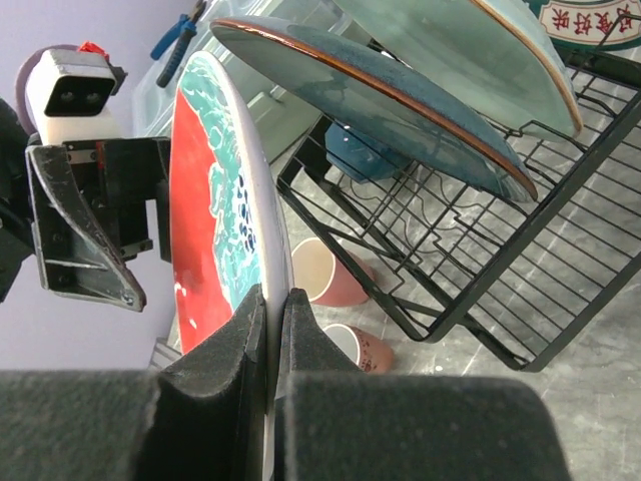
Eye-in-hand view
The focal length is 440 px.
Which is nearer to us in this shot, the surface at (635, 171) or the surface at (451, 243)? The surface at (635, 171)
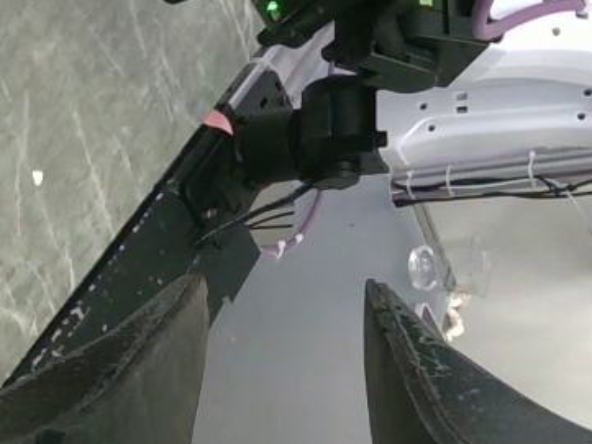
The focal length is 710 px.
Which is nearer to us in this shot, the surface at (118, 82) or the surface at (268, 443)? The surface at (118, 82)
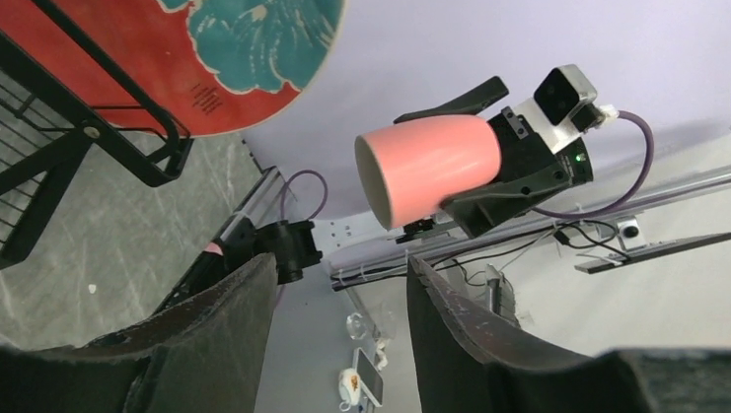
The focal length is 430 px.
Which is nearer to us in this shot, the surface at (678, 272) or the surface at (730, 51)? The surface at (730, 51)
